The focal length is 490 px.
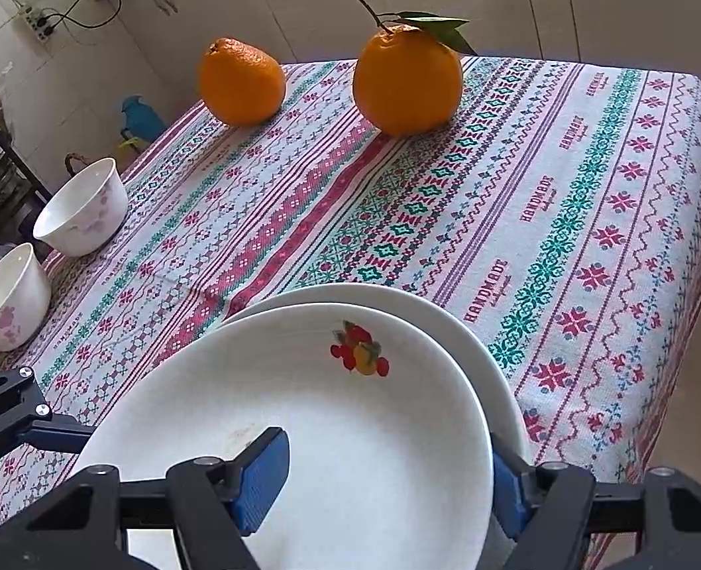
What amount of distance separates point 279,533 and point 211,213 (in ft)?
0.974

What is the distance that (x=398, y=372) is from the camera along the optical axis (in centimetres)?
16.0

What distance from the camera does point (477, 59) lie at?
0.402m

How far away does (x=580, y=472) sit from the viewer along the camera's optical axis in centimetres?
8.6

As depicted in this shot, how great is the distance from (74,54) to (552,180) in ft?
6.416

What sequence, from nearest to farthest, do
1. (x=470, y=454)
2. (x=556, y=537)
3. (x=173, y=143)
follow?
(x=556, y=537), (x=470, y=454), (x=173, y=143)

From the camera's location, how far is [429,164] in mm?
326

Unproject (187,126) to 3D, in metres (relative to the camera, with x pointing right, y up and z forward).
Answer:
(-0.198, 0.193, 0.557)

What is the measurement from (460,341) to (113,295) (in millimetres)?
318

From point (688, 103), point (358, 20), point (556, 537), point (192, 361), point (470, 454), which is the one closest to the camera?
point (556, 537)

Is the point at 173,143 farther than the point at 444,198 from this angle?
Yes

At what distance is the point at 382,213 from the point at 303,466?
0.186 metres

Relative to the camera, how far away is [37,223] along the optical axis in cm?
43.2

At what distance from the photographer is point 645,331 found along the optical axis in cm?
19.5

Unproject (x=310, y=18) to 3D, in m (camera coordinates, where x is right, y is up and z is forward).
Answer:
(-0.118, 0.733, 1.213)

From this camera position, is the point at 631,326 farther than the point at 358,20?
No

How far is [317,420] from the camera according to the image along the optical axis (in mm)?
173

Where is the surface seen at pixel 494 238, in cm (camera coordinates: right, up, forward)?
(7.9, 2.6, 26.3)

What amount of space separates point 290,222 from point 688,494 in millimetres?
303

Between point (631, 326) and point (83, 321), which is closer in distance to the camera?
point (631, 326)

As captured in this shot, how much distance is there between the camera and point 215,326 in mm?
303

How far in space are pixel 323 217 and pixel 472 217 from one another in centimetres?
10.2

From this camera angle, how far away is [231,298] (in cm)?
30.6
